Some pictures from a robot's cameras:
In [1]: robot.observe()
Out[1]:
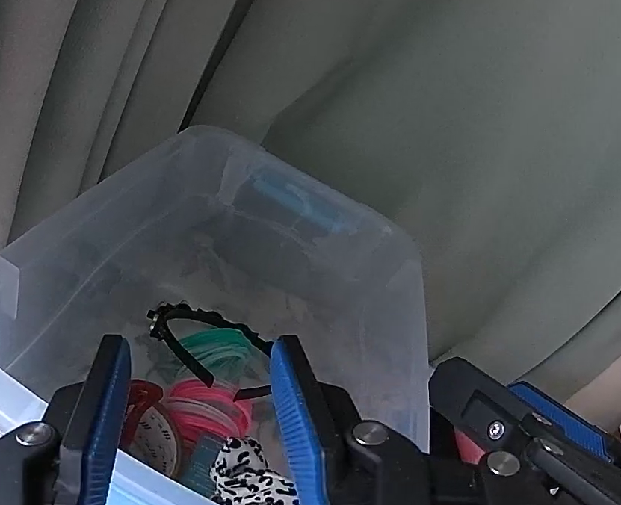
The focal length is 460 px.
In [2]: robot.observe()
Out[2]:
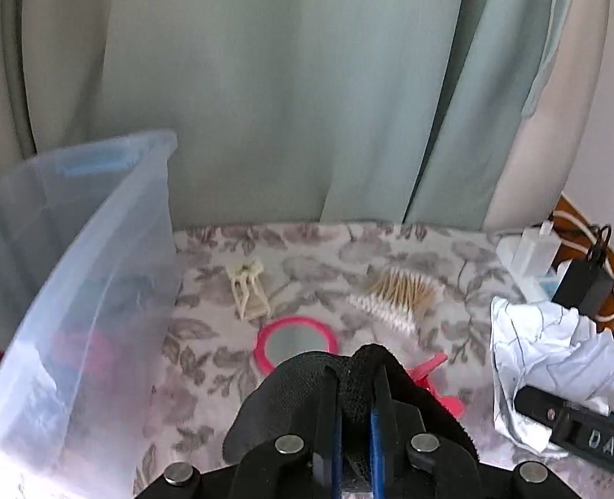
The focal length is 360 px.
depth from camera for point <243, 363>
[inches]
11 in
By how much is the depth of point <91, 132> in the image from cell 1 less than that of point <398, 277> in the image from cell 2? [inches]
4 in
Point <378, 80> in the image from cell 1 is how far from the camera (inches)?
13 in
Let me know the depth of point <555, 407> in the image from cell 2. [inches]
5 in
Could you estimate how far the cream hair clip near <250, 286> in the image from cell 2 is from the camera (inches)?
14 in
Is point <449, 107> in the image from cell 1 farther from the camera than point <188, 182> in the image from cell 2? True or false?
false
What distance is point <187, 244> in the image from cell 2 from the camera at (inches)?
17 in
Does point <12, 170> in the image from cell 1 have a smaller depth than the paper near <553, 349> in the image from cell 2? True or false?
false
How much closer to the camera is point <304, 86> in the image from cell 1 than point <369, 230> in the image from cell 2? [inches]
4 in
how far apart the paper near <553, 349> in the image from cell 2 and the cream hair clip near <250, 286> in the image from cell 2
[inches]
11 in
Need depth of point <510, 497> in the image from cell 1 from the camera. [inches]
3 in
